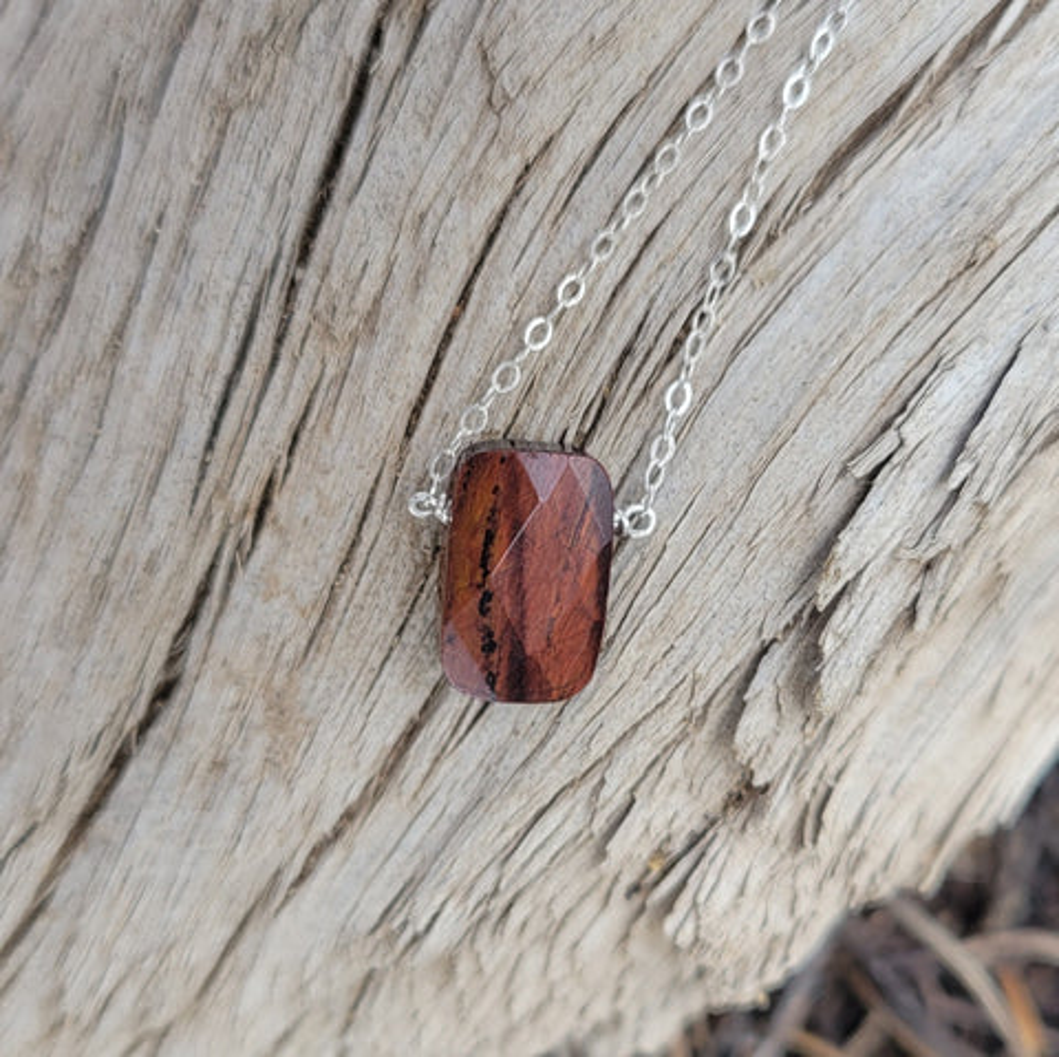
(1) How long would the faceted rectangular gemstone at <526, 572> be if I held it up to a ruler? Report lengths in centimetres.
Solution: Around 1.8cm
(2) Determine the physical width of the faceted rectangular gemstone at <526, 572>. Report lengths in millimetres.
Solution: Around 12mm
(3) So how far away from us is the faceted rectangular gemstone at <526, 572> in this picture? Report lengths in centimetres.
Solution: Around 11.1cm
